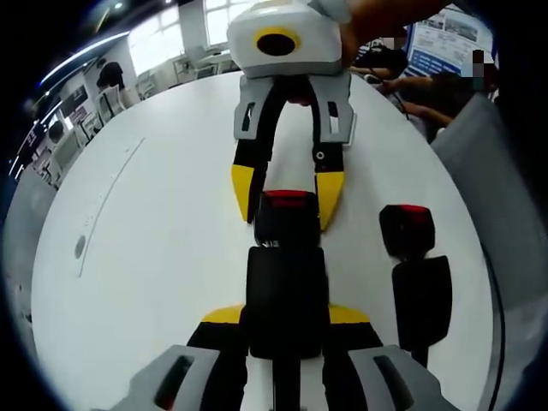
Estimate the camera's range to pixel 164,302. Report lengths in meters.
0.122 m
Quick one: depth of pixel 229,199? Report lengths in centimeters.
17.5 cm
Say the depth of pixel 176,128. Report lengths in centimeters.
26.9 cm
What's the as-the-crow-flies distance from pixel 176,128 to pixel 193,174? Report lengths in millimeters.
168 mm
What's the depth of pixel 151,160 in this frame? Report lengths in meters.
0.222 m
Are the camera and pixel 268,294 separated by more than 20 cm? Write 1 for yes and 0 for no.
0
